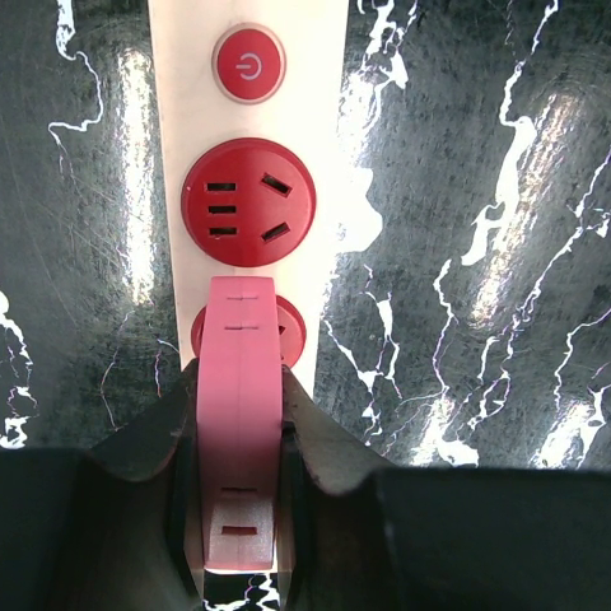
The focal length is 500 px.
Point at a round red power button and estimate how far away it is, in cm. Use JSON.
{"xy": [248, 57], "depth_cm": 11.8}
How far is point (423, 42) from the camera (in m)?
0.142
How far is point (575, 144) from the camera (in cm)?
15.9
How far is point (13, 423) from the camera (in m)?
0.215
